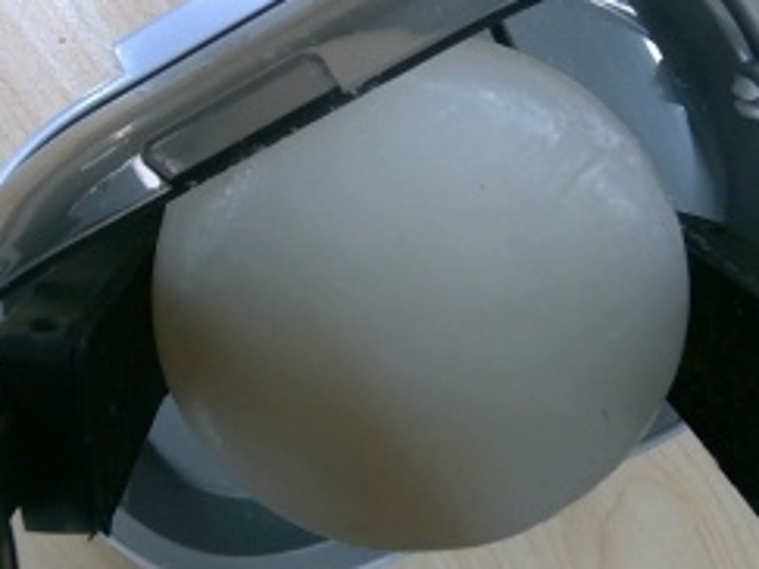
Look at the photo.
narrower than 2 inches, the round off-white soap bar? no
